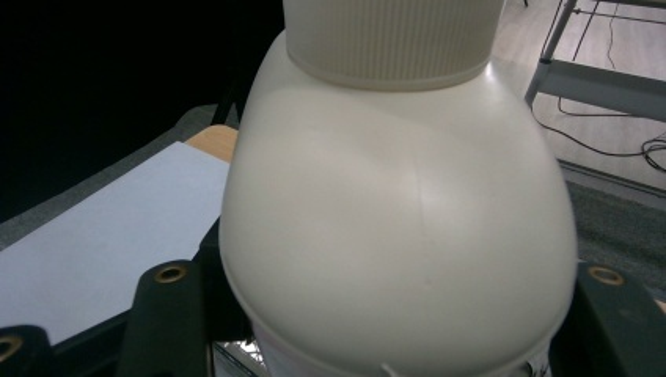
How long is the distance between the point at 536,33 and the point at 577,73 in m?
1.559

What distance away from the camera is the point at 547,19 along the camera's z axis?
280.0cm

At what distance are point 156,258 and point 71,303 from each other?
0.270 feet

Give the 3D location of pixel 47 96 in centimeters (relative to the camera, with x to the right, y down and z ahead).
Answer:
(-90.2, -29.0, 107.4)

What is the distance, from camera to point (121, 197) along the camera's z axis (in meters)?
0.433

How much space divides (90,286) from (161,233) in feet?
0.272

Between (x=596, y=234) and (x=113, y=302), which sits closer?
(x=113, y=302)

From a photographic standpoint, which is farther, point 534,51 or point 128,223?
point 534,51

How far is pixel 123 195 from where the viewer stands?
435mm

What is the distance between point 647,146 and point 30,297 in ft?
6.966

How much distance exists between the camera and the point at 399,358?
0.056m

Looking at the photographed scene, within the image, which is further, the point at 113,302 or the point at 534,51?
the point at 534,51

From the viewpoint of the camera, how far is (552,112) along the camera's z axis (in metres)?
1.759

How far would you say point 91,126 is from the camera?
1202 mm

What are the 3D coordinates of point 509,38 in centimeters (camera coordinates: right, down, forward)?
(131.1, -110.6, 250.7)

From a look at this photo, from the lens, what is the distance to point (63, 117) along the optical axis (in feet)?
3.706

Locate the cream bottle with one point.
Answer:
[391, 204]

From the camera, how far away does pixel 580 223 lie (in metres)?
1.228
